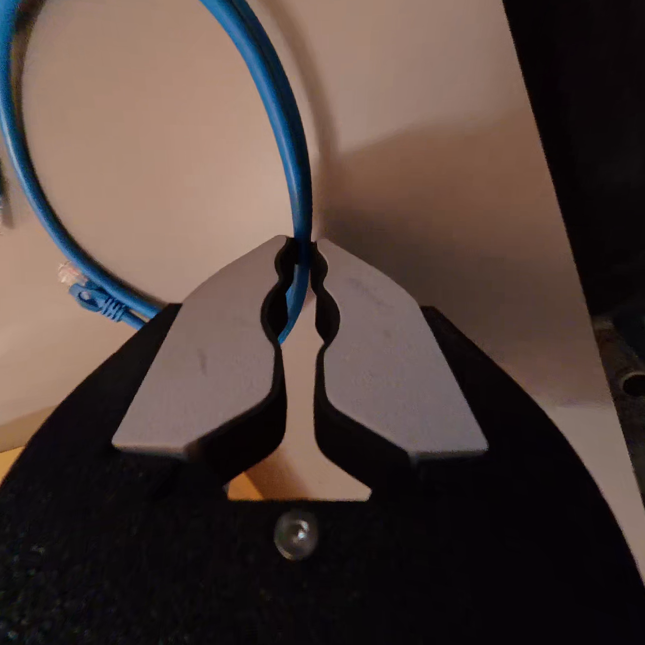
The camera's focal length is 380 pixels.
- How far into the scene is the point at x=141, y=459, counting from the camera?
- about 6.4 centimeters
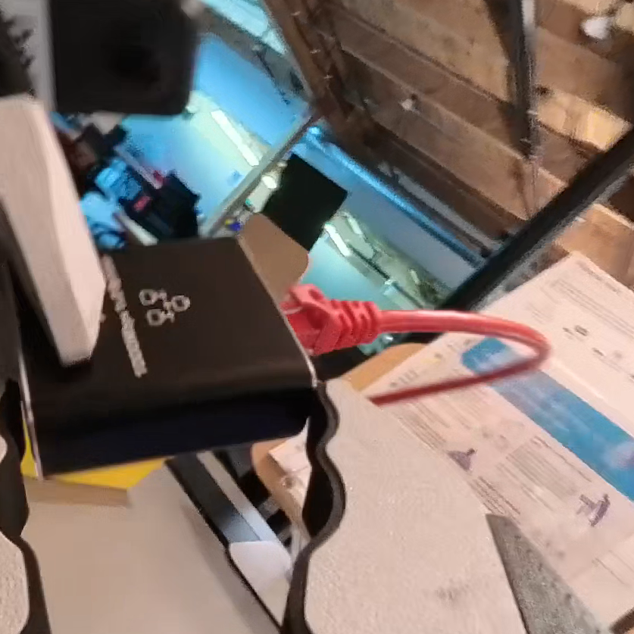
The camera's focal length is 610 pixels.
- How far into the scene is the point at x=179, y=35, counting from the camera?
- about 22.0 centimeters
